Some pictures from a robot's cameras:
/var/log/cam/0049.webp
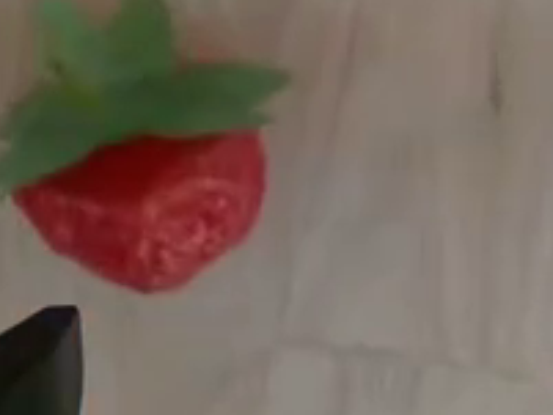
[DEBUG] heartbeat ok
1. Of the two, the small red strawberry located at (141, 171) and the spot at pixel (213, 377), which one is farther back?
the spot at pixel (213, 377)
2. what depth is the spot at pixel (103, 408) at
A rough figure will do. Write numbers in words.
fifteen centimetres
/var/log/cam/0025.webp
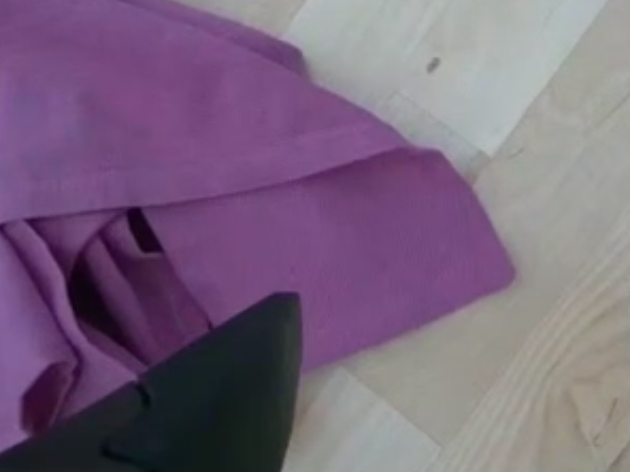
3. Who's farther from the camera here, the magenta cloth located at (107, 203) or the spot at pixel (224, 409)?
the magenta cloth located at (107, 203)
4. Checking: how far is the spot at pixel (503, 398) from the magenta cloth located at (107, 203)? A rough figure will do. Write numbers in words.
fifteen centimetres
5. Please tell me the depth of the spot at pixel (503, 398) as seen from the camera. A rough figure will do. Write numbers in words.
twenty-three centimetres
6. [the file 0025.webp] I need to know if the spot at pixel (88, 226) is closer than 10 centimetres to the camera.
no
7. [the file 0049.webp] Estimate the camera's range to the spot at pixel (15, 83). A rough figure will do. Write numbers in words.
thirteen centimetres
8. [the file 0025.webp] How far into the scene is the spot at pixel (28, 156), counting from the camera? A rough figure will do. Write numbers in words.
twenty-five centimetres
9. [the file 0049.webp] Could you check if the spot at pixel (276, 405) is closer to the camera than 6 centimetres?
no
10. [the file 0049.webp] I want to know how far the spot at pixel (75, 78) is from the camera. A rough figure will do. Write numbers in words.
thirteen centimetres
